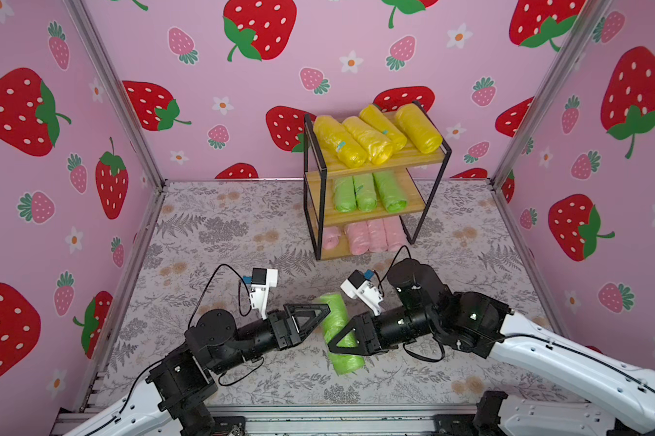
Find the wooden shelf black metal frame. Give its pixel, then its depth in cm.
(371, 210), 91.4 cm
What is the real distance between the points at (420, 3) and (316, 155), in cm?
44.7
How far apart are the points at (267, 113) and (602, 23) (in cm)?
86.1
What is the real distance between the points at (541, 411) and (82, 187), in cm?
104.9
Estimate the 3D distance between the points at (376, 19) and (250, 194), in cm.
63.8
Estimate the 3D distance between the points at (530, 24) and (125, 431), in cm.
117.3
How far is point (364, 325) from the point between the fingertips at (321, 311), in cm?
8.6
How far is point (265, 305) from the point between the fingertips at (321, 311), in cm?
10.6
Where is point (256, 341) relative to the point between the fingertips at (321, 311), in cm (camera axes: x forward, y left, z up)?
-6.5, 10.8, -3.2
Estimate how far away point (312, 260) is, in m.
1.035
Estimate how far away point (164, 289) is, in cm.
97.8
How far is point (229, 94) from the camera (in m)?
1.025
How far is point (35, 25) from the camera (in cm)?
75.6
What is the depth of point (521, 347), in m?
0.471
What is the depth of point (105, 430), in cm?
47.9
